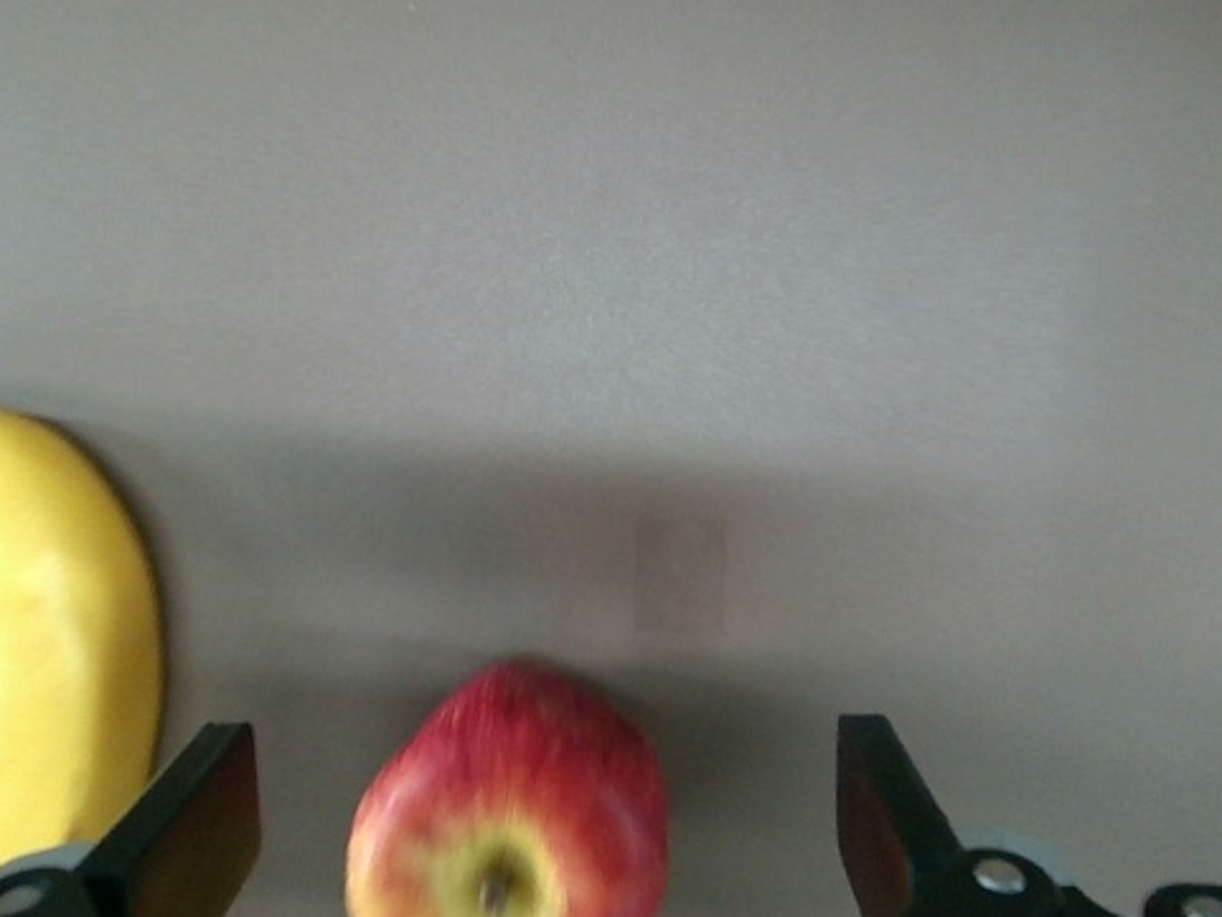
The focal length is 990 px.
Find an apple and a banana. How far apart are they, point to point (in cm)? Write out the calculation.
Apple: pixel (509, 847), depth ≈ 21.3 cm
Banana: pixel (29, 534), depth ≈ 23.8 cm
Offset across the image ≈ 13.6 cm
Depth offset = 23.8 - 21.3 = 2.5 cm
Straight-line distance = √(offset across the image² + depth offset²) = √(13.6² + 2.5²) = 13.8 cm
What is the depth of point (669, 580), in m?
0.250
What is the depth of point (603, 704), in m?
0.251
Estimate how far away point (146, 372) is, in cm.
25.6
